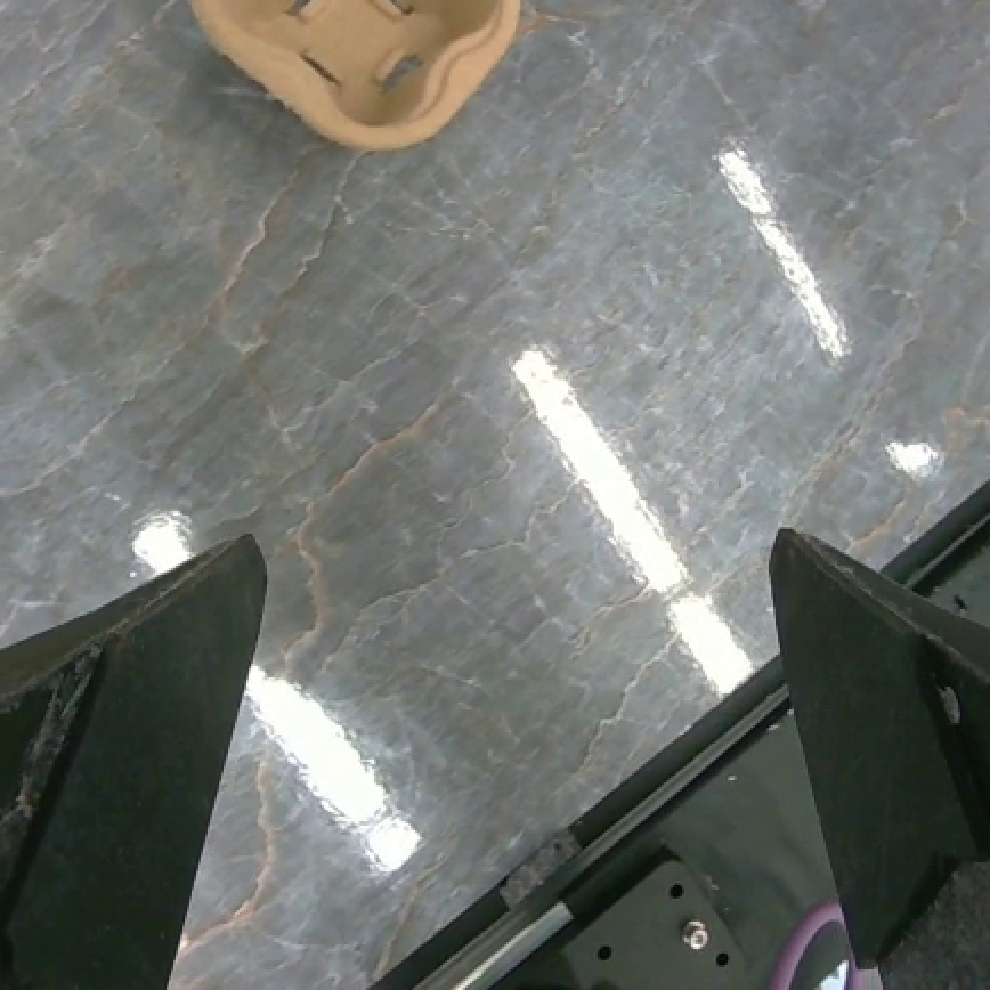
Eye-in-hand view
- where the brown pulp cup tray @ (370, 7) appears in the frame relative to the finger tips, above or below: Above.
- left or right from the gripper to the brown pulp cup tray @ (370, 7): Left.
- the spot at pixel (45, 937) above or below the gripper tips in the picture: Below.
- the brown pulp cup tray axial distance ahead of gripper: 28.5 cm.
